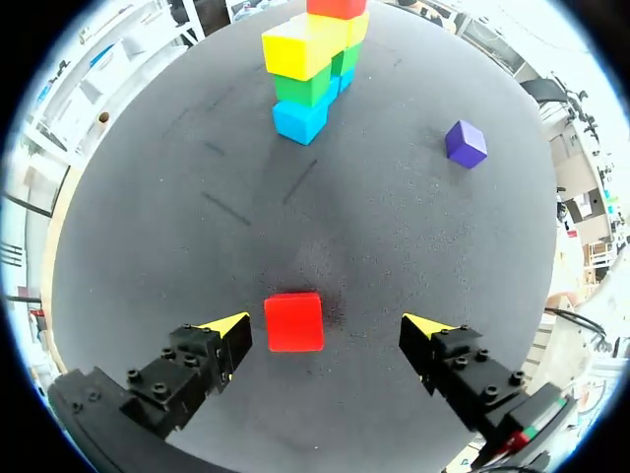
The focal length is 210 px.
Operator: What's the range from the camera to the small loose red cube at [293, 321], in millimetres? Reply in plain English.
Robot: Around 101 mm.
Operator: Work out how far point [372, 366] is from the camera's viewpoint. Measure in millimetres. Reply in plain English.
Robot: Around 126 mm.
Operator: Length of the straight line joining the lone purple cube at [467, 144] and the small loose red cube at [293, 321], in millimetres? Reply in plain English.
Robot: Approximately 184 mm.
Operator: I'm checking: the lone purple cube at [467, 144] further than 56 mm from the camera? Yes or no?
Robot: yes
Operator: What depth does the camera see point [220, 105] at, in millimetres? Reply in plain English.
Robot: Roughly 156 mm.
